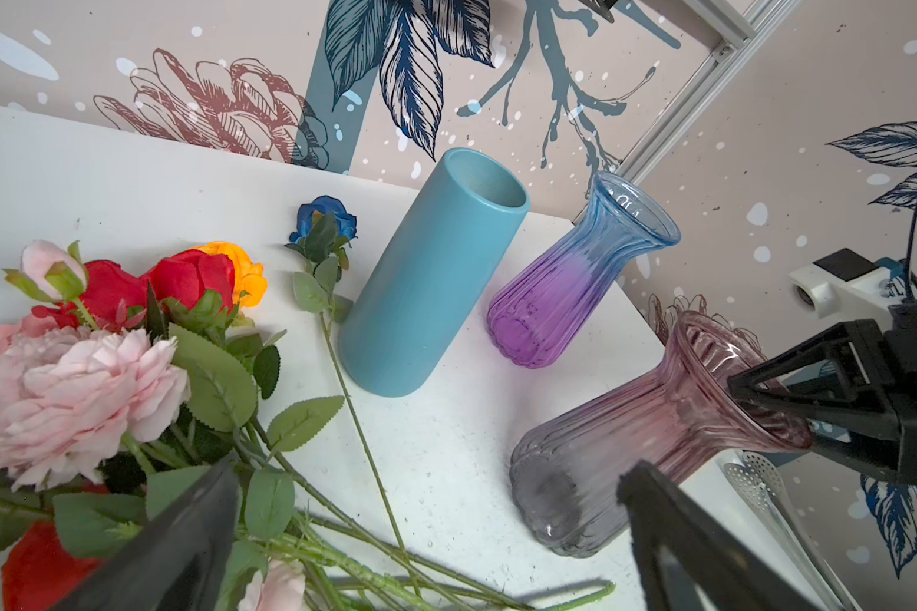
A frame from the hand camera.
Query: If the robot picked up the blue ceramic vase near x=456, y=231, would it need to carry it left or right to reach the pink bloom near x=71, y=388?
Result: Left
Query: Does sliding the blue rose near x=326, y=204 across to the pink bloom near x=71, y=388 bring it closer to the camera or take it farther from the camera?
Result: Closer
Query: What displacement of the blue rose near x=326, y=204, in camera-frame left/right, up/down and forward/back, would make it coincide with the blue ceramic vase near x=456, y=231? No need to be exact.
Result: Right: 13 cm; down: 4 cm; back: 18 cm
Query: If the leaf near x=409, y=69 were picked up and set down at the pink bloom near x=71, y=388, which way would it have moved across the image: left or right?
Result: Left
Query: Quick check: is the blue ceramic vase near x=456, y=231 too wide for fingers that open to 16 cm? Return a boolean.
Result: False
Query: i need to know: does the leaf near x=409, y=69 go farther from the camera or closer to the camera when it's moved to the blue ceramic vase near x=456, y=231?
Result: Closer
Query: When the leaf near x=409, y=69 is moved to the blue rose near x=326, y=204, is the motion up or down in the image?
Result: Down
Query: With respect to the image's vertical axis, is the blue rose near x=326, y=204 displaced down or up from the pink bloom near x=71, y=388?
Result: Up
